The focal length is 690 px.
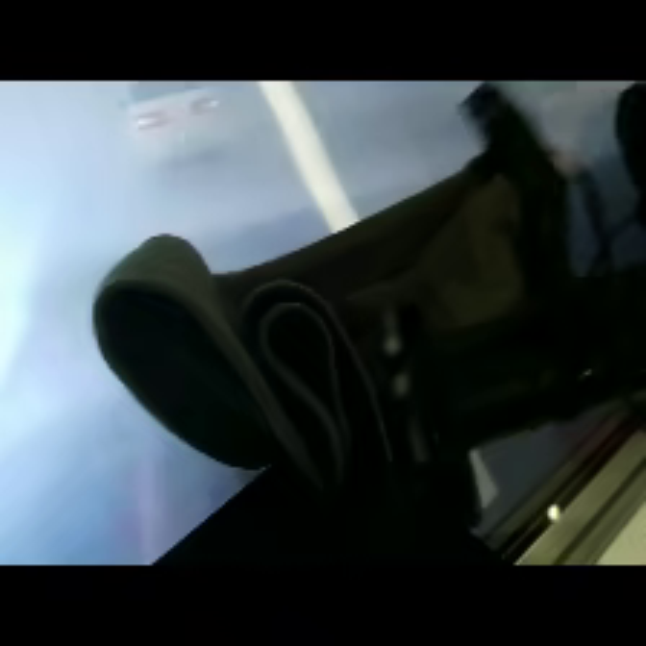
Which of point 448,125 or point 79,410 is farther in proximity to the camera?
point 448,125

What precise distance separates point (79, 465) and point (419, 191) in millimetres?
360

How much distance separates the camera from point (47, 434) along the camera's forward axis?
0.377 m

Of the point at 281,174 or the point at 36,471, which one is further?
the point at 281,174

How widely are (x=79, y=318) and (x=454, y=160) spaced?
37.6 cm

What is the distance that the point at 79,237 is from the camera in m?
0.420

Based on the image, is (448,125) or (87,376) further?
(448,125)

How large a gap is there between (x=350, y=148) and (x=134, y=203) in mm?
198

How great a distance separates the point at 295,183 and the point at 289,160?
0.019 metres

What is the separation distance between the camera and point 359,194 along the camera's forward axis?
551mm

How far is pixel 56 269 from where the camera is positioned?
1.326 ft

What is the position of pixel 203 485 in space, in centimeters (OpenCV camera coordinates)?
(-5.8, 9.0, 41.3)

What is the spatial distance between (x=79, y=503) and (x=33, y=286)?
0.125 m

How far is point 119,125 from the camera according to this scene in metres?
0.459

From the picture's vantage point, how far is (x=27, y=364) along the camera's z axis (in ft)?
1.251

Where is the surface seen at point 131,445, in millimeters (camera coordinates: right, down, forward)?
(-98, 64, 399)

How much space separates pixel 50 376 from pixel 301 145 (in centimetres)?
26.6

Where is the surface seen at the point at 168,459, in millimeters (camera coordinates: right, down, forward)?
(-78, 74, 407)

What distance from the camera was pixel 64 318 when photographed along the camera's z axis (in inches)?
15.69

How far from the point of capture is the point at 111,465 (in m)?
0.390

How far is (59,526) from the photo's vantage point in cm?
36.8
